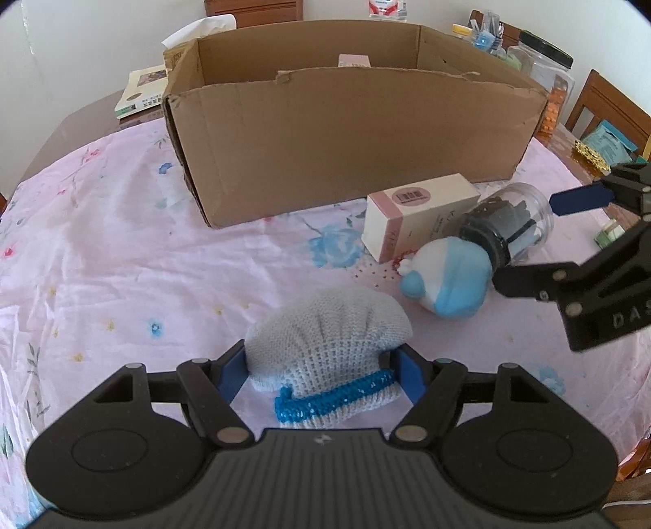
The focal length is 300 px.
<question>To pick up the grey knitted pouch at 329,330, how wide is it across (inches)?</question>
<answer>roughly 3.1 inches</answer>
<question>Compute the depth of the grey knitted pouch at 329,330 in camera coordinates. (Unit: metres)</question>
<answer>It's roughly 0.128 metres from the lens.</answer>
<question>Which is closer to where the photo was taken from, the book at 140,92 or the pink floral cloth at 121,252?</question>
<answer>The pink floral cloth, I think.</answer>
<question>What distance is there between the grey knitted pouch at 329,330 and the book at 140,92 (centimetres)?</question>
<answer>It's about 50.5 centimetres.</answer>
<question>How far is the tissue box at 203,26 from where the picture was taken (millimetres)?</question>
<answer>Looks like 340 millimetres.</answer>
